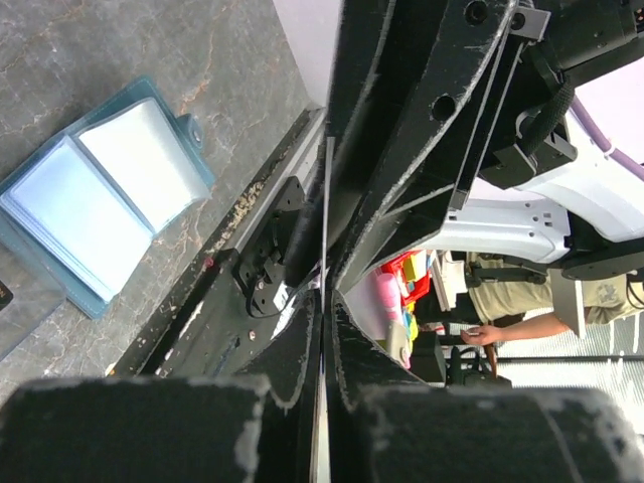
So is point (457, 239) further from the camera than 19 centimeters, would you say?
yes
Work out how far point (460, 138) is from the camera's viewpoint. No need to be exact.
I'd estimate 18 centimeters.
Quick one: depth of point (40, 48)? No need to be exact.
I'd say 29 centimeters.
What depth would a depth sensor at the camera report for point (389, 169)? No need to be exact.
That's 16 centimeters.
Is the camera more than 7.4 centimeters away from point (387, 111)?
yes
